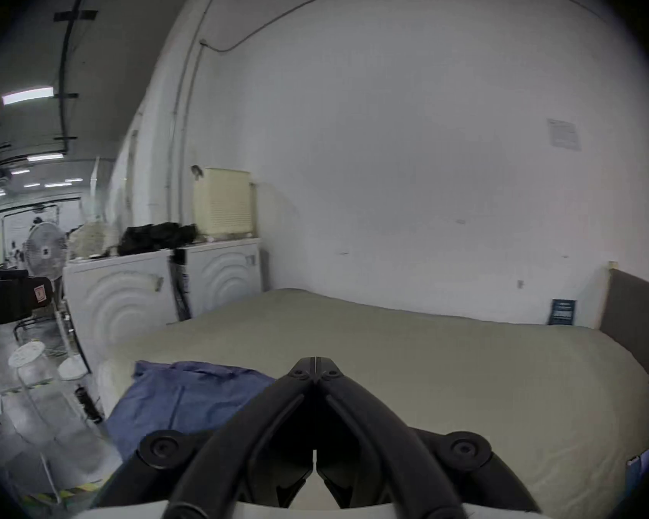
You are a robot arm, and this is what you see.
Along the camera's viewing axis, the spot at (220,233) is 1321 mm out.
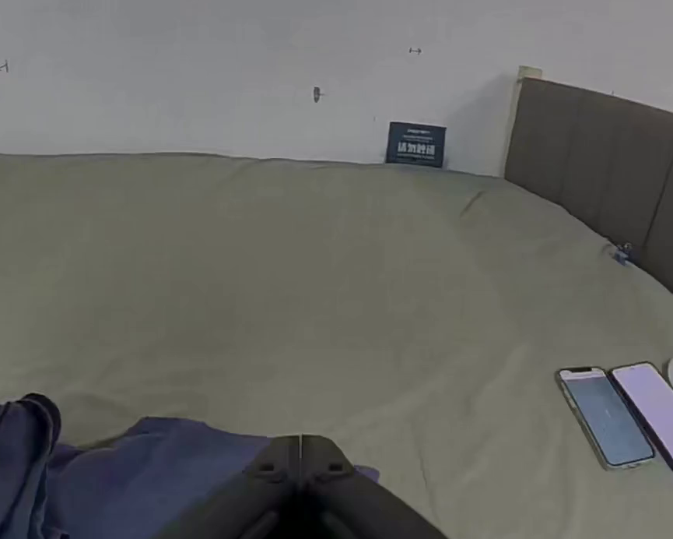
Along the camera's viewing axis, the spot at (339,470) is 91 mm out.
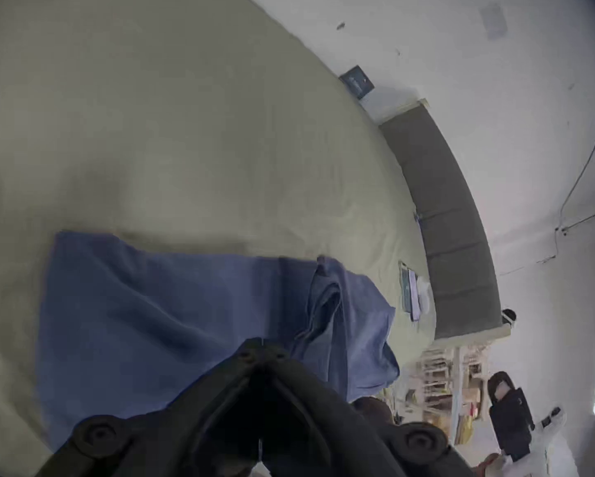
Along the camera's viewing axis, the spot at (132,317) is 110 mm out.
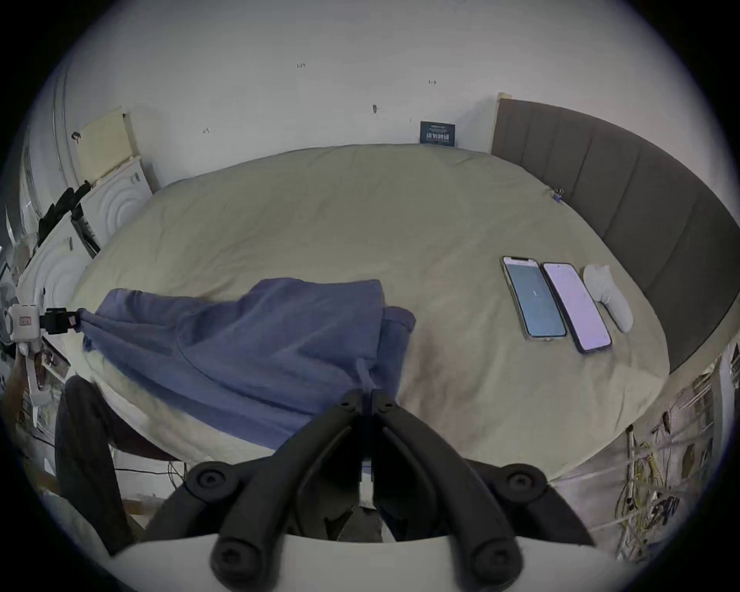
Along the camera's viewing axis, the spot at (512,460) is 136 mm out.
